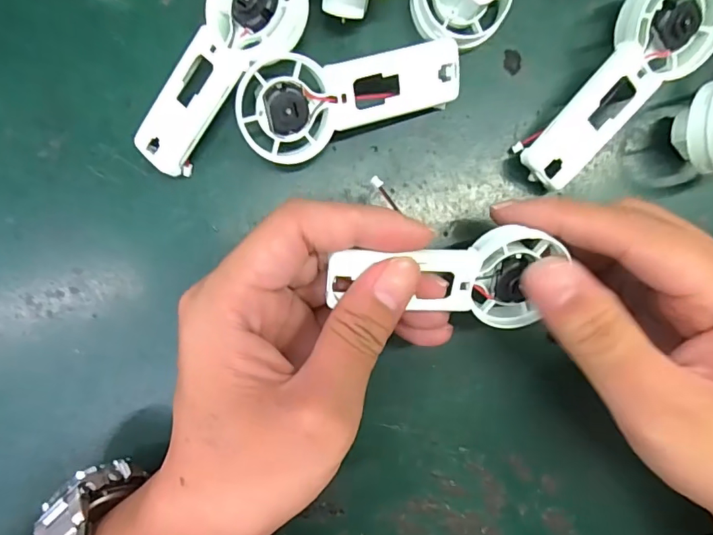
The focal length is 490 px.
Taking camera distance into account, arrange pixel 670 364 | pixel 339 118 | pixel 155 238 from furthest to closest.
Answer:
pixel 155 238 → pixel 339 118 → pixel 670 364

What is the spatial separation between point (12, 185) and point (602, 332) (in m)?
0.255

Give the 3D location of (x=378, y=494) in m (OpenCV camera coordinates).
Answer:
(0.011, 0.113, 0.235)

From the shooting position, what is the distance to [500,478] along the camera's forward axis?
0.783ft

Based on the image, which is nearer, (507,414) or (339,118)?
(339,118)

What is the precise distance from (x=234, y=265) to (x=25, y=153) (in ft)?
0.444

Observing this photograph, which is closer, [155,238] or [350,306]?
[350,306]

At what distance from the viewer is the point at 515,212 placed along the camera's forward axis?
0.648 ft

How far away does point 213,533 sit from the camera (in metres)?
0.153

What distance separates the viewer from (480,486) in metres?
0.237

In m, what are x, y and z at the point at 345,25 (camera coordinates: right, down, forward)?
(-0.006, -0.102, 0.228)

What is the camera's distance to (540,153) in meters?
0.222

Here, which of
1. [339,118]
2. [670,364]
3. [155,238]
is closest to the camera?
[670,364]

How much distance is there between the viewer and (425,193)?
0.236 m

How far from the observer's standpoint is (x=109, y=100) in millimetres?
224

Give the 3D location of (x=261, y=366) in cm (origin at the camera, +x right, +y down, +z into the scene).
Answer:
(-3.2, 3.3, 15.8)

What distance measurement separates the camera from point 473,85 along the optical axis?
0.234 m

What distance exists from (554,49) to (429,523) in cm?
22.9

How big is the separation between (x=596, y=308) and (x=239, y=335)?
122mm

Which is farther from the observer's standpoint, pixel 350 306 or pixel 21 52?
pixel 21 52

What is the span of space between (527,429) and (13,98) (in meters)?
0.283

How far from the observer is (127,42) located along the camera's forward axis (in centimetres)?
22.3

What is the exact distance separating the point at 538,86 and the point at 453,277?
0.350ft
